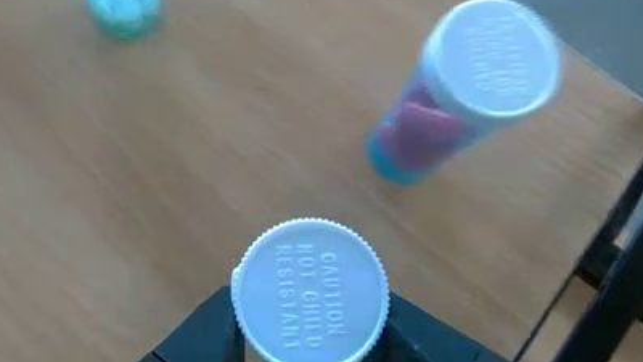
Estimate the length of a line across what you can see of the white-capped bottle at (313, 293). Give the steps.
Physical span ≈ 2.6 cm
Endpoints: (257, 350), (365, 242)
Apparent span = √((365 − 257)² + (350 − 242)²) = 153 px
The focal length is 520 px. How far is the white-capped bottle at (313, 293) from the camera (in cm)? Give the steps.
Depth = focal length × physical span ÷ apparent span = 520 × 2.6 ÷ 153 = 8.8 cm
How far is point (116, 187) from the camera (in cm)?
15.9
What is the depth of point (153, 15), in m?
0.166
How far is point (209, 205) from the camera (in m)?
0.160
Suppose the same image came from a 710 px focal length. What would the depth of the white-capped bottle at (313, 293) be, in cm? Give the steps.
Depth = focal length × physical span ÷ apparent span = 710 × 2.6 ÷ 153 = 12.1 cm
